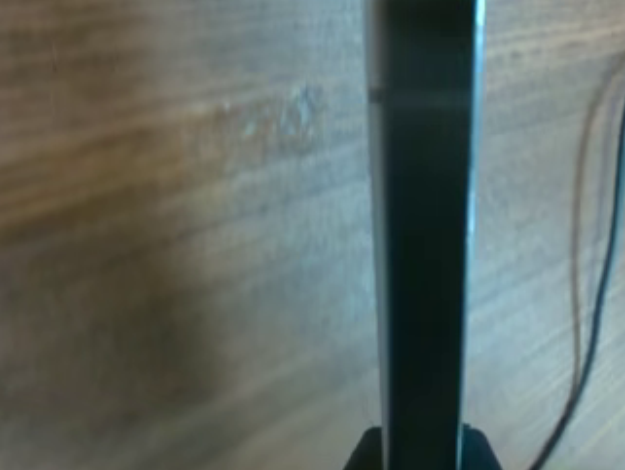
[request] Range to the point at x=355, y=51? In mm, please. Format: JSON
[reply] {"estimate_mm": 151}
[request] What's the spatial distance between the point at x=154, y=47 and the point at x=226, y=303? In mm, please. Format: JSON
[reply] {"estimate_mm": 60}
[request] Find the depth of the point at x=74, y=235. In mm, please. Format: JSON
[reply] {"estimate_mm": 130}
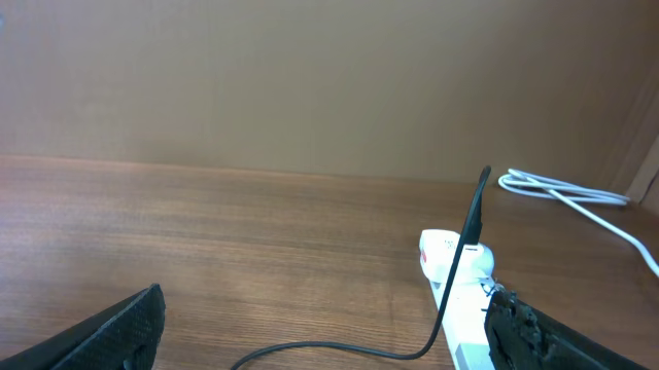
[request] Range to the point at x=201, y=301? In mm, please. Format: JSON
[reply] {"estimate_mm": 336}
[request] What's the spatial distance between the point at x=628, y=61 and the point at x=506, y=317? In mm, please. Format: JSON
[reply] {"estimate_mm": 679}
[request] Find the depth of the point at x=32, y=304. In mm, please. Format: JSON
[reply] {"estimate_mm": 321}
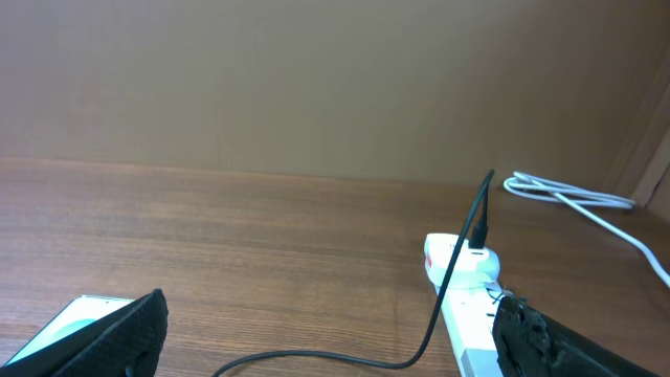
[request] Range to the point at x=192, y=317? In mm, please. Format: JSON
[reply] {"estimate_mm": 323}
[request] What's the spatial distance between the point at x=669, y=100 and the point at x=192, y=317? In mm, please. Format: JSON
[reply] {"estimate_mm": 785}
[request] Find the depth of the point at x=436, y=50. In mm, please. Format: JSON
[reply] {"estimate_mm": 545}
